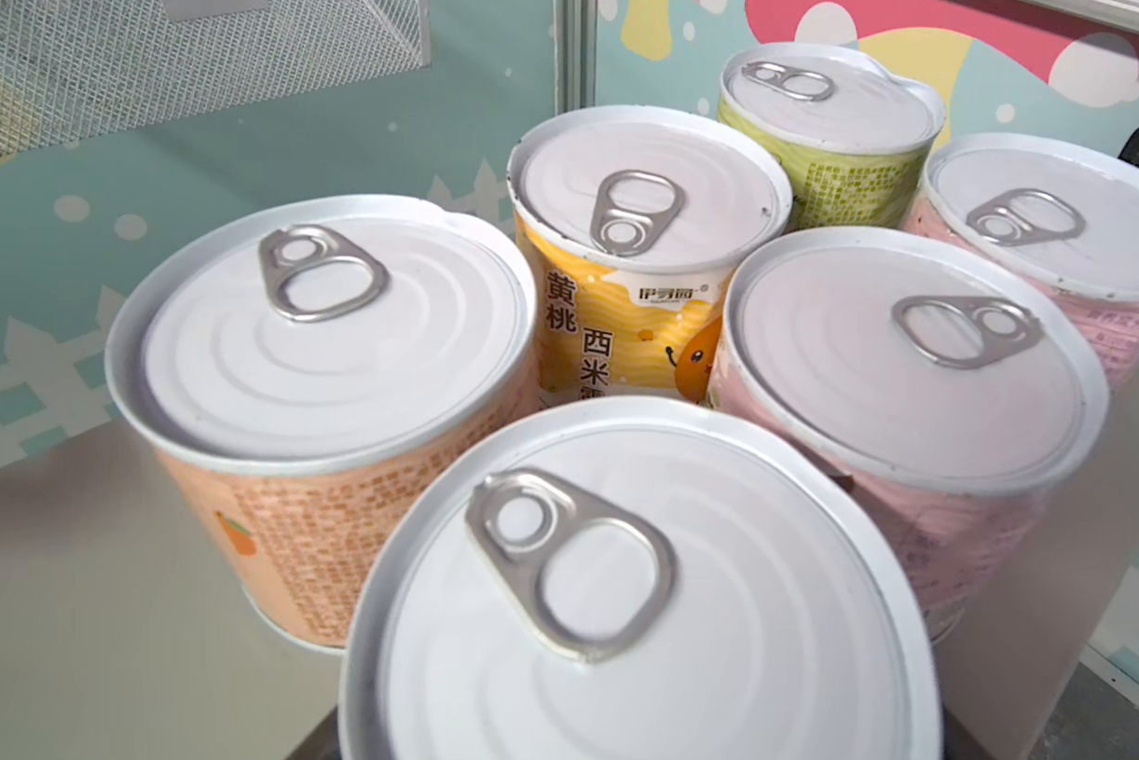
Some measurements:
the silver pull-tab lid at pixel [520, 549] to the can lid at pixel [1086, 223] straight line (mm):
167
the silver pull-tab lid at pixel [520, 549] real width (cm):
1.9
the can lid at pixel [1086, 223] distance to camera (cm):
16.6
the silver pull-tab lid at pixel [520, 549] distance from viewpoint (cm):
9.0
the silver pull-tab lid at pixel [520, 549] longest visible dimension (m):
0.031
